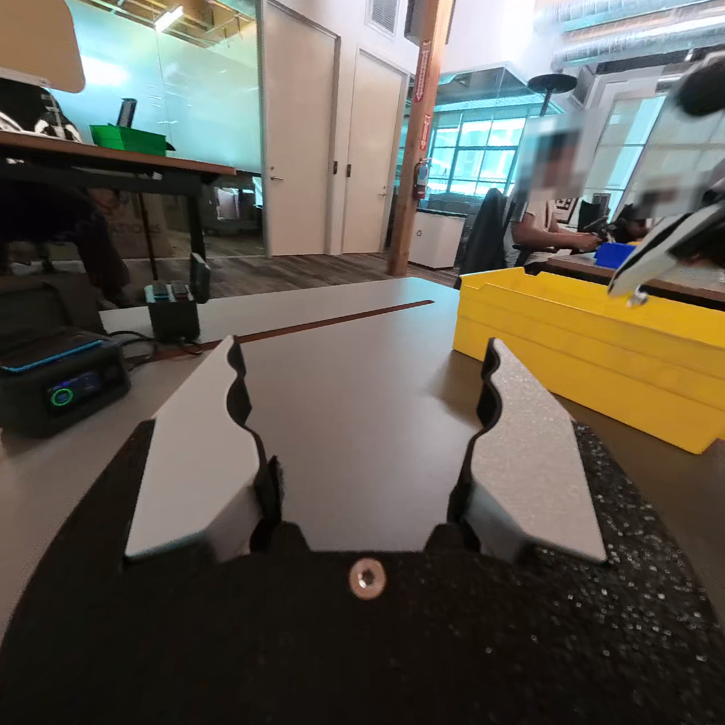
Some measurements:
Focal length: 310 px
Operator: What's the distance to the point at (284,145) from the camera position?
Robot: Around 3.64 metres
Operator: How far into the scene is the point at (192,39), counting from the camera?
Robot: Around 2.80 metres
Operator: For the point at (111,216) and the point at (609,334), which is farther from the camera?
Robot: The point at (111,216)
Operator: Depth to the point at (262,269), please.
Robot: Around 3.45 metres
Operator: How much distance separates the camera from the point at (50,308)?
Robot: Around 0.25 metres
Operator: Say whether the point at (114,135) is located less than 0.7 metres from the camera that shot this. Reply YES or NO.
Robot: NO
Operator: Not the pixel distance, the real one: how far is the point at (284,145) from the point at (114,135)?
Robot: Around 2.71 metres
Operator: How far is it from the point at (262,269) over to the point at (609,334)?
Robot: Around 3.57 metres
